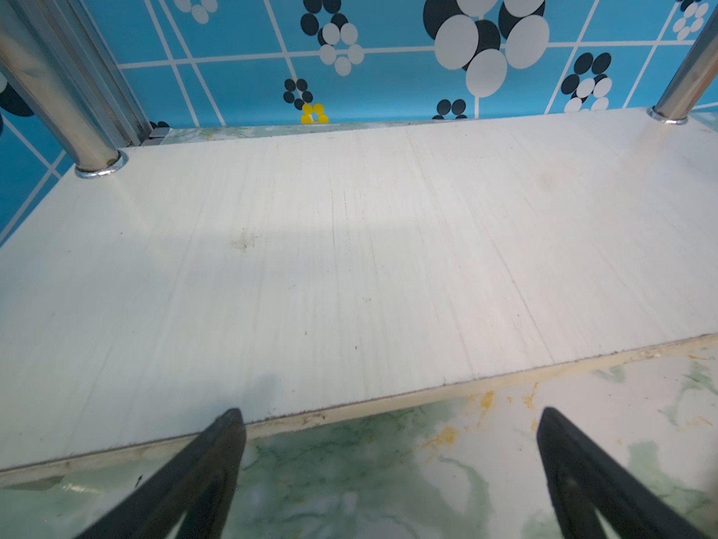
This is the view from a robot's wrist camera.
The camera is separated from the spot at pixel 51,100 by 190 mm.
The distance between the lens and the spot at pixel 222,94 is 405 mm.
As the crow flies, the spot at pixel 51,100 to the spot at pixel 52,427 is 172 mm.
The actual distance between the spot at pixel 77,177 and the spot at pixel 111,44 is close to 256 mm.
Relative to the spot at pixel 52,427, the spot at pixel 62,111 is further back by 69 mm.
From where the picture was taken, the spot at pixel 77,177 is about 222 mm away.
